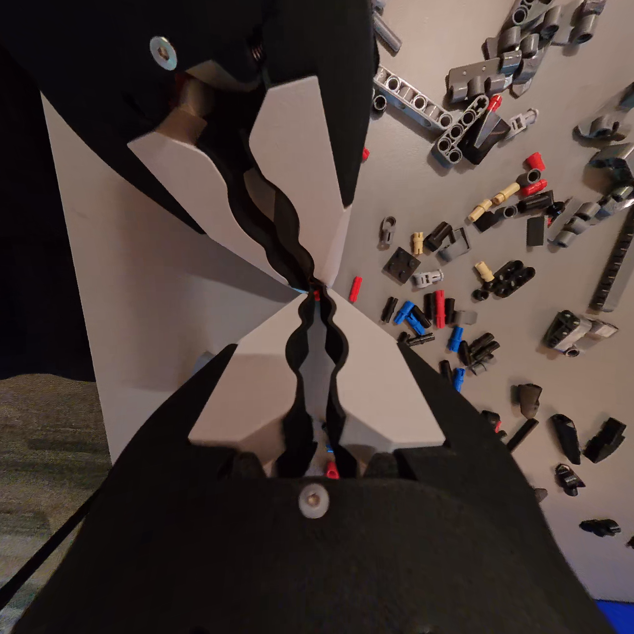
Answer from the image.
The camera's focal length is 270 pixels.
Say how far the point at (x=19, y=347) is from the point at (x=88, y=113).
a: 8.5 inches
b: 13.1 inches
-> b: 13.1 inches
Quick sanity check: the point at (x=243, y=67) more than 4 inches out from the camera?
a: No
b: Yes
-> a: No
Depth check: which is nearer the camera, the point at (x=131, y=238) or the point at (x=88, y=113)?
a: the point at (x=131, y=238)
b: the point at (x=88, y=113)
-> b: the point at (x=88, y=113)
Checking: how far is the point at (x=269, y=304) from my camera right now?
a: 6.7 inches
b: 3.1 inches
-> a: 6.7 inches
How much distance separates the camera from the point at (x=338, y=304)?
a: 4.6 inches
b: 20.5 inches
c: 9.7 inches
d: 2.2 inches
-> a: 4.6 inches
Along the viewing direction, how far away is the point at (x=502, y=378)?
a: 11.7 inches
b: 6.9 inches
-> b: 6.9 inches
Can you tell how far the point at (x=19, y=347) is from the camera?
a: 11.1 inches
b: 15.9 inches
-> a: 11.1 inches
